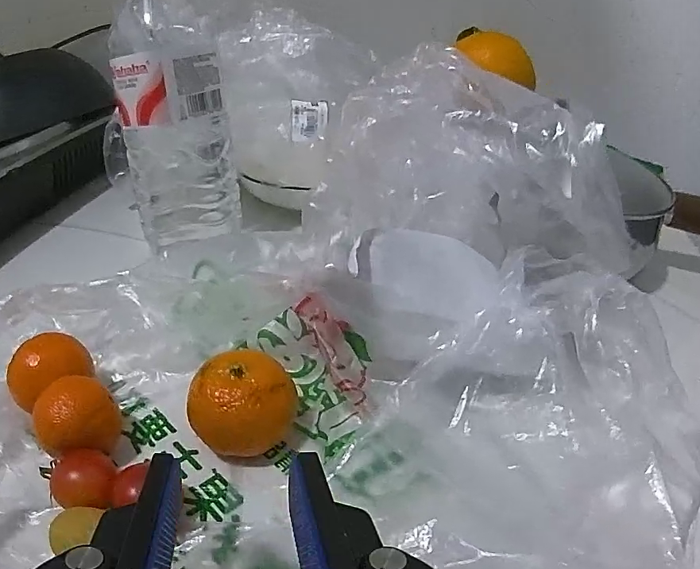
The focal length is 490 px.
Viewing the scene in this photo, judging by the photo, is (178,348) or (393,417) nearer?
(393,417)

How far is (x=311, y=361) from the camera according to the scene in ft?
0.78

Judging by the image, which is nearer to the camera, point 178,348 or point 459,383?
point 459,383

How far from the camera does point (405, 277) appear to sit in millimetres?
196

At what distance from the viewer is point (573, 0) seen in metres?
0.46

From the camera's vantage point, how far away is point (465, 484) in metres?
0.17

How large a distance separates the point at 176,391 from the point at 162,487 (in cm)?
13.7

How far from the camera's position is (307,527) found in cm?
8.9

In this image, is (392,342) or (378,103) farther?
(378,103)

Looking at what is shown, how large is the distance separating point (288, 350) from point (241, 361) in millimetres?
54

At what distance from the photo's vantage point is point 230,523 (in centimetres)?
16.4

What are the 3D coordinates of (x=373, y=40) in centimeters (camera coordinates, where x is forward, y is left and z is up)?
(54.4, -4.2, 29.4)

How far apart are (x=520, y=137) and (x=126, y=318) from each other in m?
0.21

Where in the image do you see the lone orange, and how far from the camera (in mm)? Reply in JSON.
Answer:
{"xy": [241, 403], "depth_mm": 176}

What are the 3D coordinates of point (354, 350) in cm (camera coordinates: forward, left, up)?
(21.1, -0.2, -2.8)

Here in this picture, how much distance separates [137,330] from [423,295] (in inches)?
5.90

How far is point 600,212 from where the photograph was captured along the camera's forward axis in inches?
7.03

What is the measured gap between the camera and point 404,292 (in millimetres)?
196
